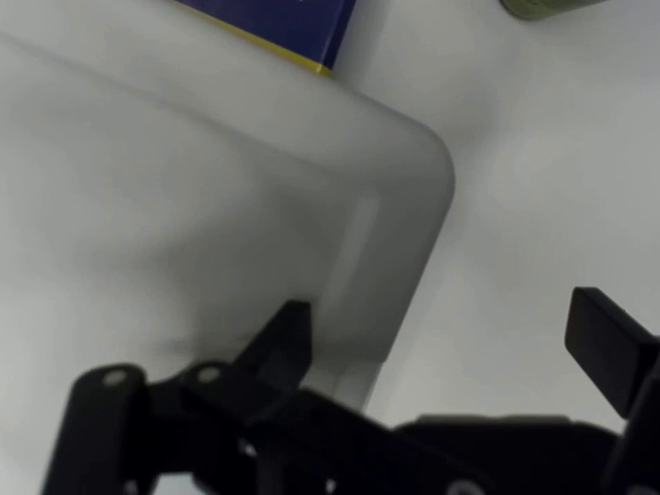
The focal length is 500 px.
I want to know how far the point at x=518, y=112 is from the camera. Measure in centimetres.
28.1

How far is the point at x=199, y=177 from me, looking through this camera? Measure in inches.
5.3

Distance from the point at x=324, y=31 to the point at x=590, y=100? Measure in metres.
0.177

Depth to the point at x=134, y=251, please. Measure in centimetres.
13.9

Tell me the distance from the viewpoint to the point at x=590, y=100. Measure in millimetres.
289

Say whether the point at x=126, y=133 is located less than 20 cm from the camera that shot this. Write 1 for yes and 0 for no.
1

